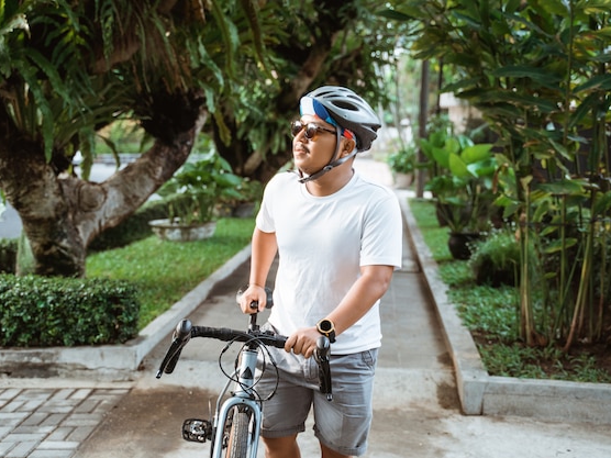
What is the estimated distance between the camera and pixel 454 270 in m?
9.79

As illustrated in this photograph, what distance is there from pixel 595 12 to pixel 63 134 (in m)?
4.56

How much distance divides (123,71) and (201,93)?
868mm

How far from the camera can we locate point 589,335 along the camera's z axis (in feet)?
19.2

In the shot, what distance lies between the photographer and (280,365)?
2.94 meters

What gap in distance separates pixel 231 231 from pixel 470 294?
22.5 ft

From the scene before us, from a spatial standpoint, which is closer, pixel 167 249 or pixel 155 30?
pixel 155 30

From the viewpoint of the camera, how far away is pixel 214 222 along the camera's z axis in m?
13.2

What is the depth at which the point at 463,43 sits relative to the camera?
5.70 metres

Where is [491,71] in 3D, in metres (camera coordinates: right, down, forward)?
(1.25, -1.05, 5.30)

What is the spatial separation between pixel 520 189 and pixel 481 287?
9.49 ft

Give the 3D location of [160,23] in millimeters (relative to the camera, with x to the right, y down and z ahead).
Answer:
(-1144, -1627, 6230)

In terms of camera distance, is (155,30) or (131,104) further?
(131,104)

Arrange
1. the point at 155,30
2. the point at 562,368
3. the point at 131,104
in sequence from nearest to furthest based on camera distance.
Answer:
the point at 562,368
the point at 155,30
the point at 131,104

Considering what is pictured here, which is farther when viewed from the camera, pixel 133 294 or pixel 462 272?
pixel 462 272

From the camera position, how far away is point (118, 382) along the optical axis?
5.54 meters

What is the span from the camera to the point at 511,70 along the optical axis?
17.0 feet

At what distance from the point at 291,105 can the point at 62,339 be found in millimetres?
9490

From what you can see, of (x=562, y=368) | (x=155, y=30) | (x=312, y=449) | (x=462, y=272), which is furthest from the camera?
(x=462, y=272)

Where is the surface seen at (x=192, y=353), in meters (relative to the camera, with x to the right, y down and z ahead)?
(-0.88, 0.97, 6.12)

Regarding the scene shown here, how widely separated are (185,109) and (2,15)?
2.45 metres

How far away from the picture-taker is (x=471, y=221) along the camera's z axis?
11128mm

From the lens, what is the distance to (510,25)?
5932 mm
